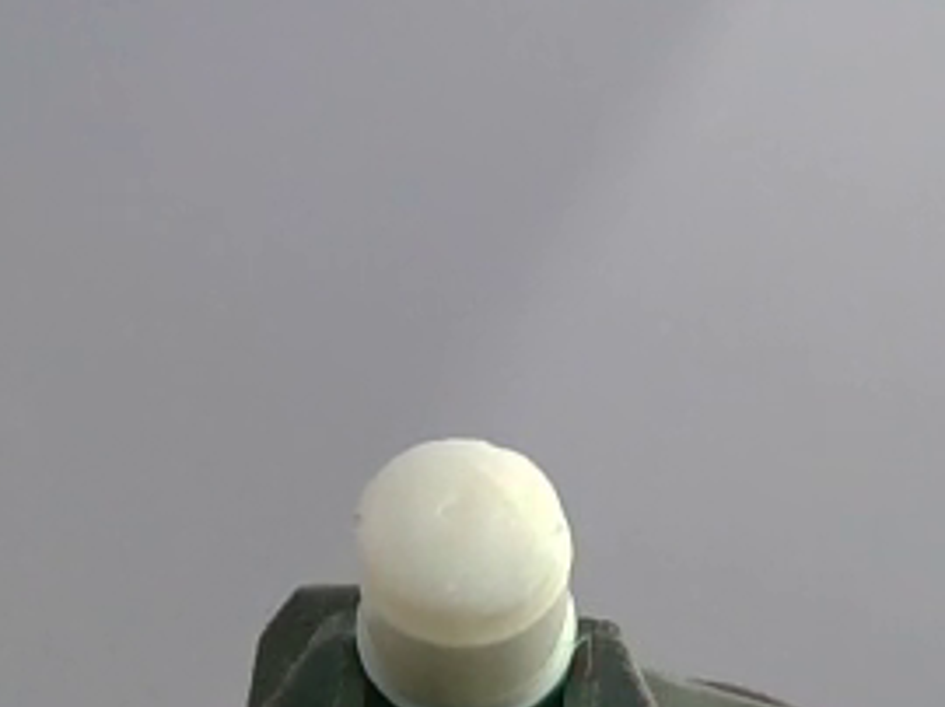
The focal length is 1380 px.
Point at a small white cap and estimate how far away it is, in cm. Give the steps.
Pixel: (456, 526)
Endpoints: (362, 584), (568, 584)
Size in the image = 568 - 362 = 206 px
Physical size ~ 1.7 cm
Depth = focal length * physical size / size in the image = 1380 * 1.7 / 206 = 11.4 cm
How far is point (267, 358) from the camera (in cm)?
76.5
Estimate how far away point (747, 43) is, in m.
0.78
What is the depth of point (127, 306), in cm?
75.8
